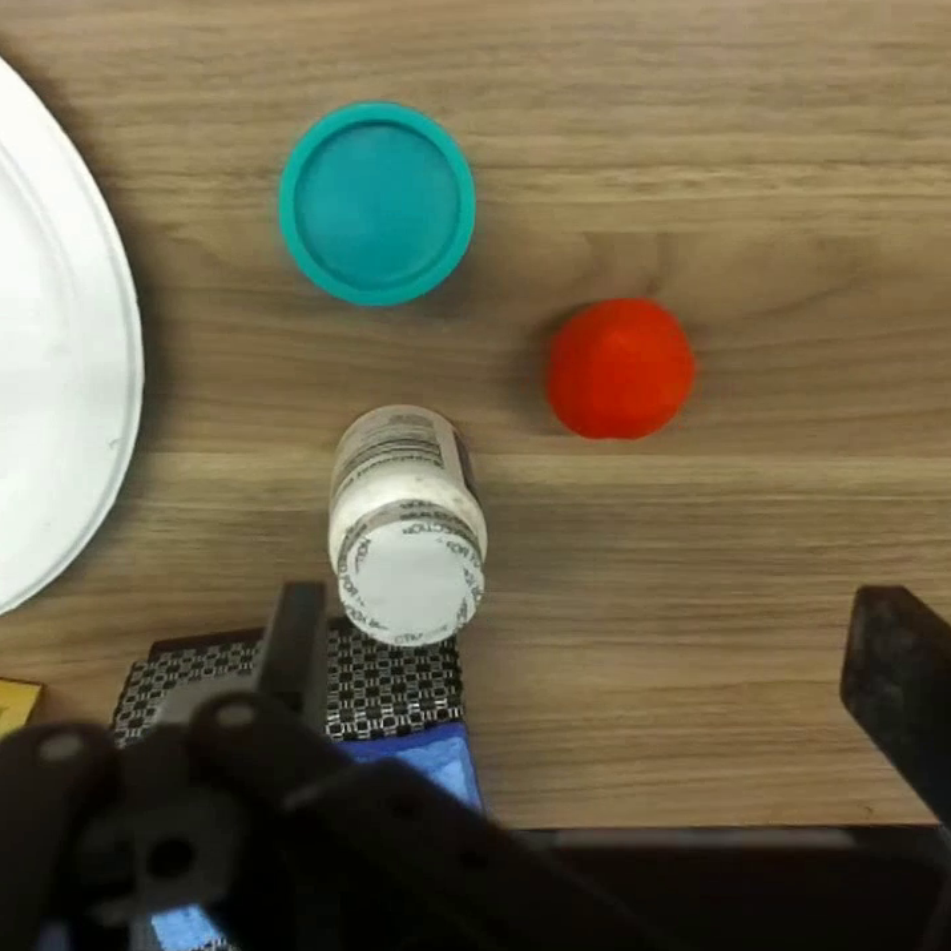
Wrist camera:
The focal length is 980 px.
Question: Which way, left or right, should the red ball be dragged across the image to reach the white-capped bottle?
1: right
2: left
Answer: 2

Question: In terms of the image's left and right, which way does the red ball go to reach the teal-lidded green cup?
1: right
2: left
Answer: 2

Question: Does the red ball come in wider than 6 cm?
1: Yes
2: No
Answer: 2

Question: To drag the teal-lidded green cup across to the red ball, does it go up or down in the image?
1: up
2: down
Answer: 2

